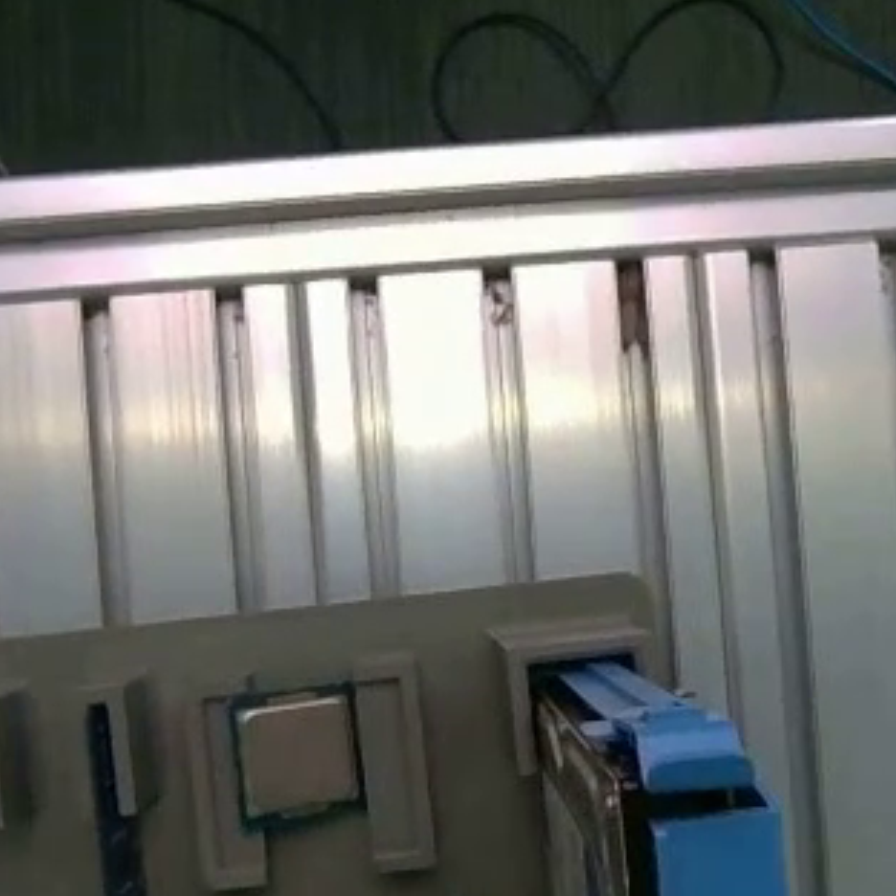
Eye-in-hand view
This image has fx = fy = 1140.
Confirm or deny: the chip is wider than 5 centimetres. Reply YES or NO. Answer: NO
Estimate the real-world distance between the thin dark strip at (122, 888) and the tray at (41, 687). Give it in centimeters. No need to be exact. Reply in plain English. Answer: They're about 6 centimetres apart.
